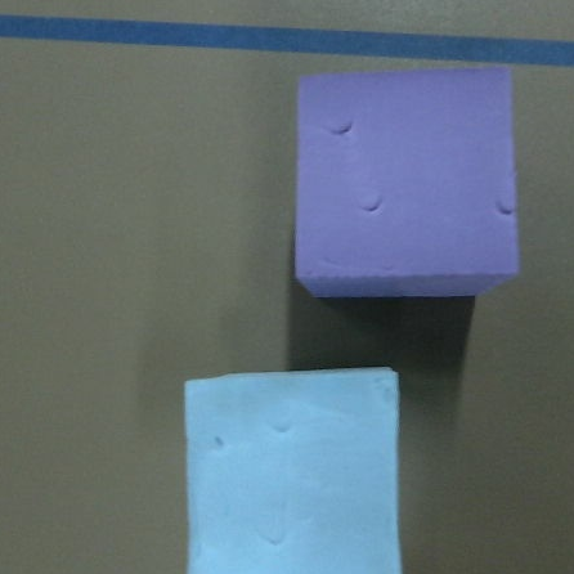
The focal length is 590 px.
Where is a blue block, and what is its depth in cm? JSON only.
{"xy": [294, 474], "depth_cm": 16.2}
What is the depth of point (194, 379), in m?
0.23
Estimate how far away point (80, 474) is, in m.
0.23
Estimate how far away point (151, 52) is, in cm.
24.5
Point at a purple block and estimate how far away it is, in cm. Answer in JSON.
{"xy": [406, 178], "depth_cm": 16.7}
